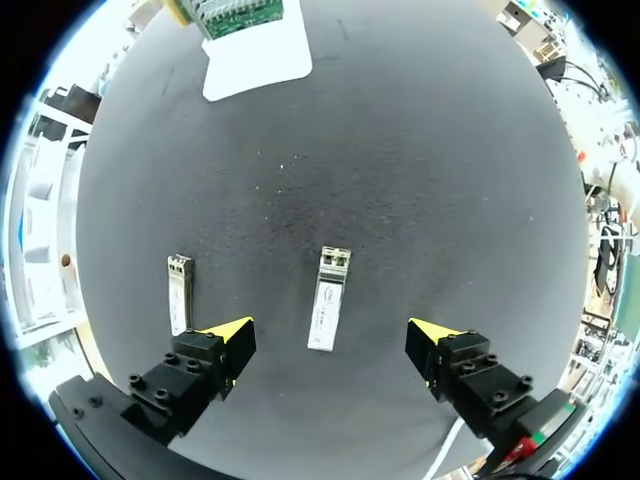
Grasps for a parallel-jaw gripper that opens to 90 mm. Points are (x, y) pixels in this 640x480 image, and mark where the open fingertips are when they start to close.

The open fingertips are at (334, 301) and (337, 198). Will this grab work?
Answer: No

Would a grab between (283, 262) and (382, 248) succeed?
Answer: Yes

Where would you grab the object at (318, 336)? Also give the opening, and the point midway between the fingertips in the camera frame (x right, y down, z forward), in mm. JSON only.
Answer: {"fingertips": [[295, 296], [359, 305]], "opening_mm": 36, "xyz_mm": [-1, 31, 111]}

